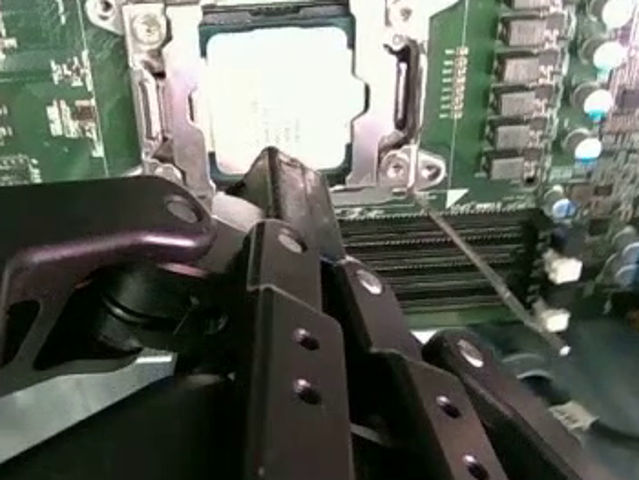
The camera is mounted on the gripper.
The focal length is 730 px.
What distance is point (570,219) from the camera at (centimetres)?
=> 24.9
Distance of the cpu at (278,84) relative to point (632,83) (centimetres)?
=> 10.6
Camera-to-cpu at (278,84) range (centimetres)?
=> 20.4
What is the depth value of point (583,79) (centimetres)?
=> 22.3
What's the distance to point (632,83) from the camera position (centimetres)?
=> 22.6
